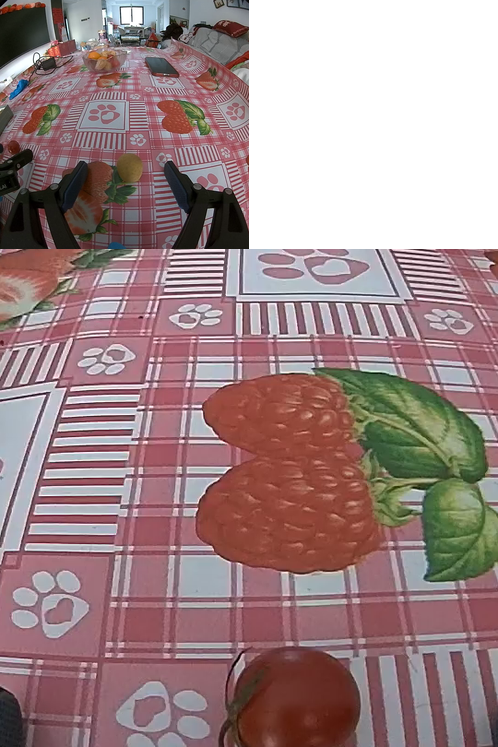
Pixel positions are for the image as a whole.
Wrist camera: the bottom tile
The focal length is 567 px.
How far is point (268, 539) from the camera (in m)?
0.140
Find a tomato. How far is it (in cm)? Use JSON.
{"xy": [295, 706], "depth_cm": 9.8}
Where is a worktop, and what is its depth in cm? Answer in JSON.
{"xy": [457, 290], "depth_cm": 21.9}
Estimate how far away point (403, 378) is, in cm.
17.9
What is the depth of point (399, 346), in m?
0.190
